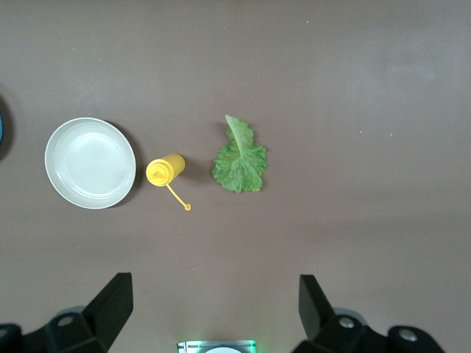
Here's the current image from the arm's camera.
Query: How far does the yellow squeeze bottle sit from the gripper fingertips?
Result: About 34.4 cm
